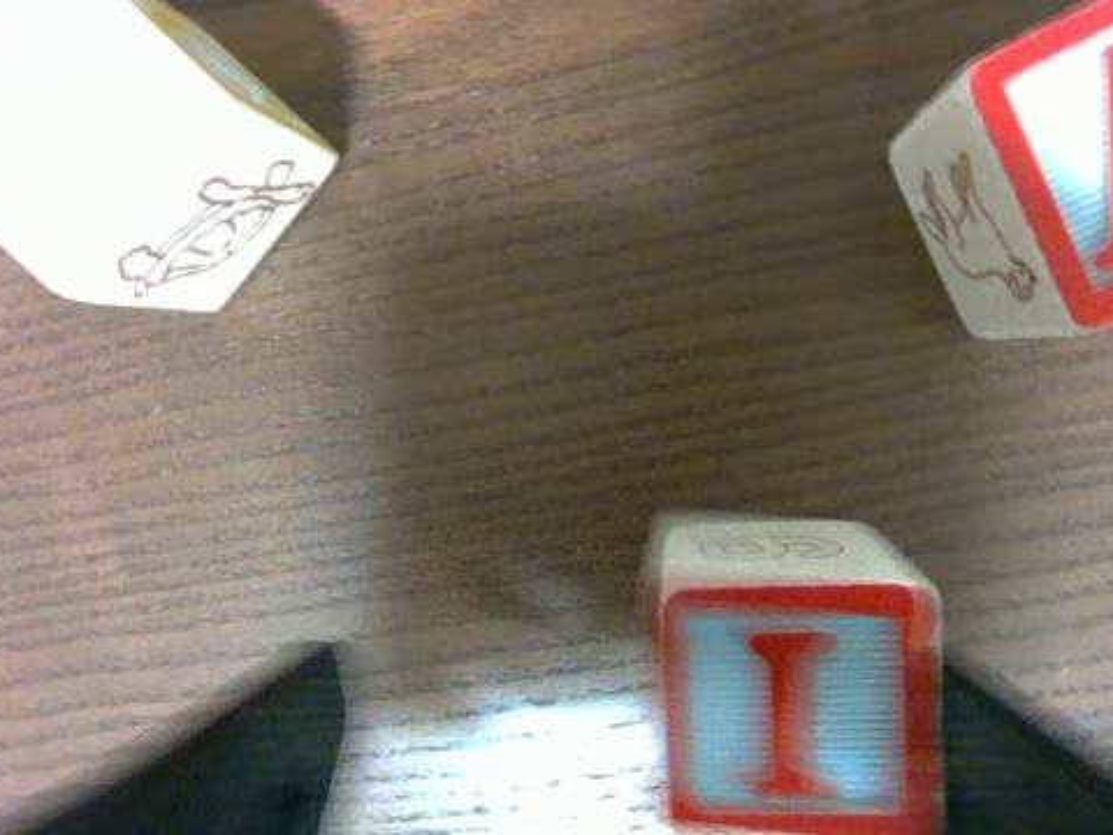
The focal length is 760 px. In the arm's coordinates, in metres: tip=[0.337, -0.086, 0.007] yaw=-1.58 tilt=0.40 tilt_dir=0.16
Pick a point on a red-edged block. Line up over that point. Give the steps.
Red-edged block: pixel (796, 606)
Going straight down, the gripper lands at: (622, 635)
Error right in the image ≈ 0.020 m
Error up in the image ≈ 0.015 m
Image right, in the arm's axes = (cos(yaw), sin(yaw)) = (cos(-1.58), sin(-1.58)) = (-0.009, -1.000)
Image up, in the arm's axes = (-sin(yaw), cos(yaw)) = (1.000, -0.009)
Move = error right * image right + error up * image up = 0.020 * (-0.009, -1.000) + 0.015 * (1.000, -0.009) = (0.015, -0.020) m
New position = tip + move = (0.337, -0.086) + (0.015, -0.020) = (0.352, -0.106) m
Distance to move = sqrt(0.015^2 + (-0.020)^2) = 0.025 m
Lined up before moving (within 0.02 m)? 0.025 >= 0.02, so no
